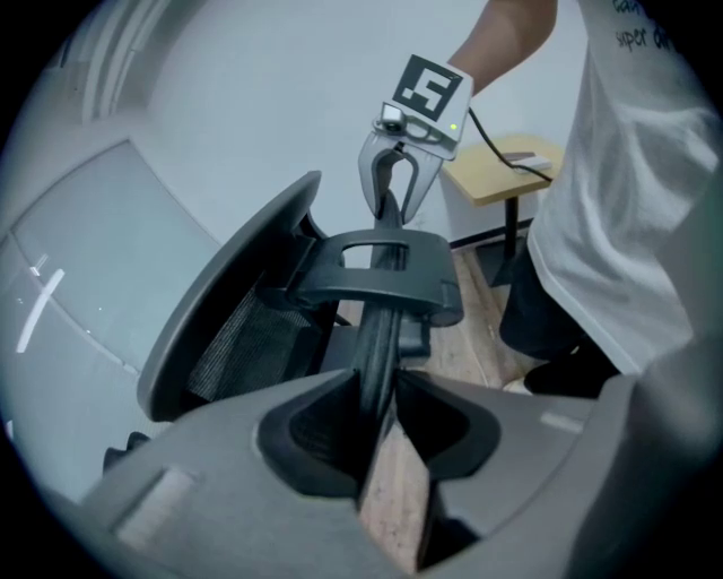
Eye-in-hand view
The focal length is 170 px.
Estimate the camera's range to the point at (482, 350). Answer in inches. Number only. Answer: 34.0
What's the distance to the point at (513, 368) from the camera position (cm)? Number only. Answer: 72.3
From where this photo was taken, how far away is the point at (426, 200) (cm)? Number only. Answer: 115.3
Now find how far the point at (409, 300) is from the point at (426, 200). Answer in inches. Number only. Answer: 51.7
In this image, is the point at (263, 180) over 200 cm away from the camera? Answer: no
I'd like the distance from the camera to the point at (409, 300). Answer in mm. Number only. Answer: 105
